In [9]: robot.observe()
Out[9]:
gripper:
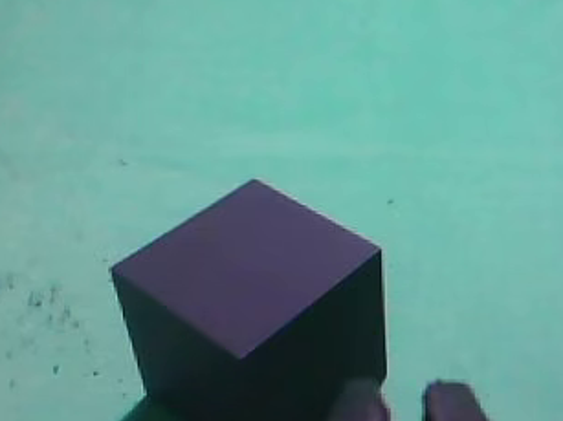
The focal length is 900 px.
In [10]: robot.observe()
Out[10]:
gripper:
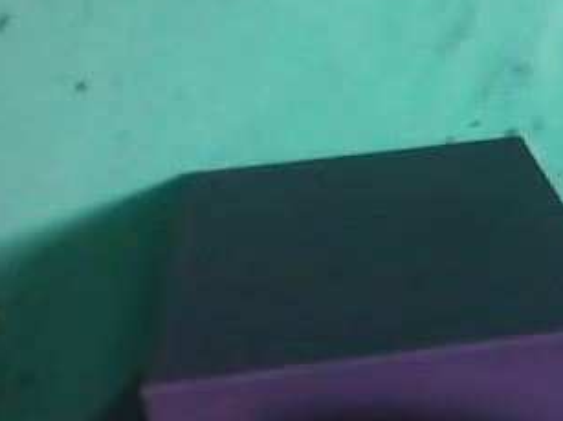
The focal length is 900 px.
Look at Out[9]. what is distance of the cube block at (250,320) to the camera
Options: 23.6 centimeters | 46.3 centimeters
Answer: 23.6 centimeters
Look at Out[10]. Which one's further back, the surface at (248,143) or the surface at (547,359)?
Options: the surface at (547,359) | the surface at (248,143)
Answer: the surface at (248,143)
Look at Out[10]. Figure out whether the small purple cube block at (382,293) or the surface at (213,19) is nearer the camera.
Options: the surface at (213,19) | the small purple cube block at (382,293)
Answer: the small purple cube block at (382,293)
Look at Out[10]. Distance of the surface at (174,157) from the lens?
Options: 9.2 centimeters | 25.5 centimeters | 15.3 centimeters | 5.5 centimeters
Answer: 15.3 centimeters
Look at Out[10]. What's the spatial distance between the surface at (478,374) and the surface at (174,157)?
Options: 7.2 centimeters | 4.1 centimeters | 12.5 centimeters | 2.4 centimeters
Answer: 7.2 centimeters
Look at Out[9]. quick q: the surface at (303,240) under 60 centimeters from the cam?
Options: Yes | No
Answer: Yes
